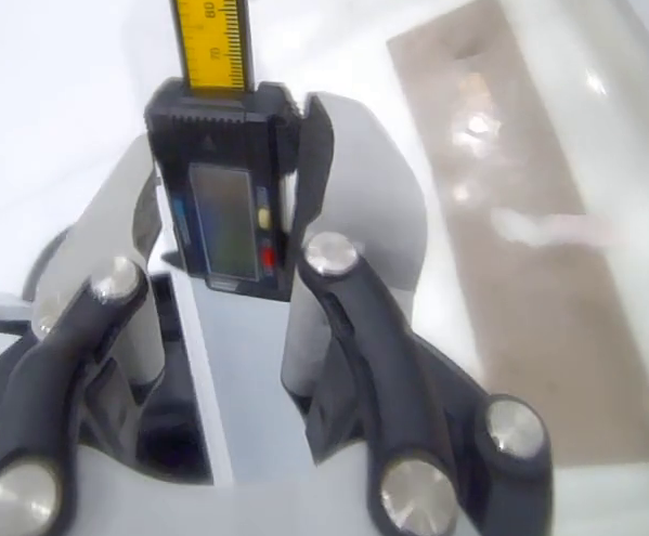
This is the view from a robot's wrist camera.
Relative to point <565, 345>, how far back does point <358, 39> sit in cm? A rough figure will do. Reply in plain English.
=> 4 centimeters behind.
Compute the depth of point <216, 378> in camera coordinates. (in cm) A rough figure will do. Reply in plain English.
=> It's roughly 22 centimeters from the lens.
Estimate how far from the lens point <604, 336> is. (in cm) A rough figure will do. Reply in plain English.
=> I'd say 24 centimeters.
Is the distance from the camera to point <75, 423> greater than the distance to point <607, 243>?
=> no
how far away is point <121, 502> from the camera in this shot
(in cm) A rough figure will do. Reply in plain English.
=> Looks like 6 centimeters.
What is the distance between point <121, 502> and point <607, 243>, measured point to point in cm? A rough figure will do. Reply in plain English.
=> Around 23 centimeters.
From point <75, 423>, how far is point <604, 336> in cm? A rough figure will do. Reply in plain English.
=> Just about 23 centimeters.
